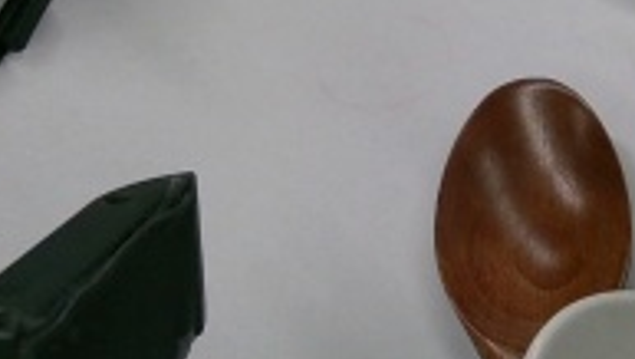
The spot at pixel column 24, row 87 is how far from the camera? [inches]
9.3 inches
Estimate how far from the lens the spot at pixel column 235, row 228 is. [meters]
0.179 meters
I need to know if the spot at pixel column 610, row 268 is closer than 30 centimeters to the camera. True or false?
true
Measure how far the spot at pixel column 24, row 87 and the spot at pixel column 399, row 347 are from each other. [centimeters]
15.2 centimeters
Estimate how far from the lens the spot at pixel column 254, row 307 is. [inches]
6.4 inches
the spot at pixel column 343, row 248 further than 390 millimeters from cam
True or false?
false
